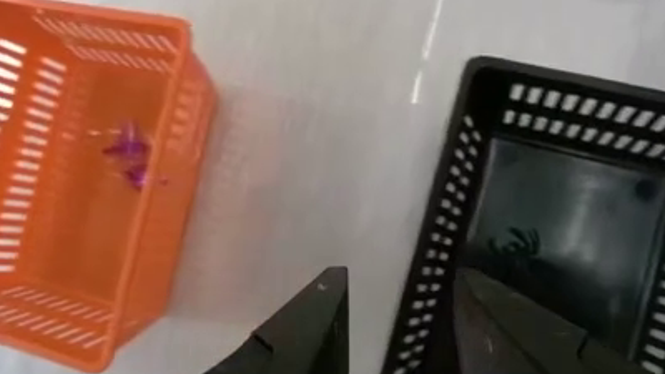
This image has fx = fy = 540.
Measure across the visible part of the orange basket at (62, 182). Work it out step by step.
Real size ≈ 15.2 cm
Edges: (18, 349), (110, 10)
Size in the image = √((110 - 18)² + (349 - 10)²) = 351 px
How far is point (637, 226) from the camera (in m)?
0.24
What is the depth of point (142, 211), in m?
0.22
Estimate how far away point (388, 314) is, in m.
0.26
